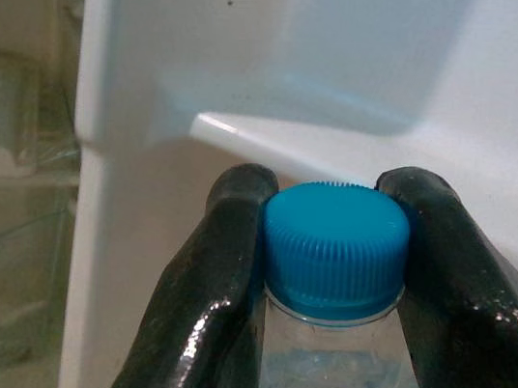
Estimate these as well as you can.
- Edge to edge, how wide is the blue cap?
(A) 0.025 m (B) 0.049 m
- (A)
